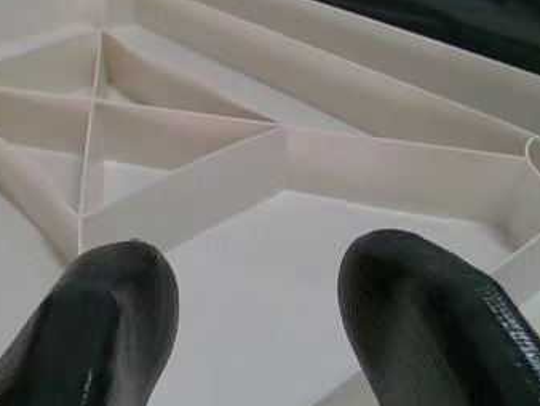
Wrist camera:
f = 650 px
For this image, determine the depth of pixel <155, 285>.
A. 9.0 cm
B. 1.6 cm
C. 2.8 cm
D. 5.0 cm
A
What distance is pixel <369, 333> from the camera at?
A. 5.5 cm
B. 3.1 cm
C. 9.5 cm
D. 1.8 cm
C
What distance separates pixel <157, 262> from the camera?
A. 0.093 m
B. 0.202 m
A
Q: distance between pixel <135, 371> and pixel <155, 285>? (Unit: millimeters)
16 mm
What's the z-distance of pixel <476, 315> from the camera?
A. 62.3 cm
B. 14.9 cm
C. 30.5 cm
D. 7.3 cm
D
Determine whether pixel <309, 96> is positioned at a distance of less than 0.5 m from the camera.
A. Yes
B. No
A
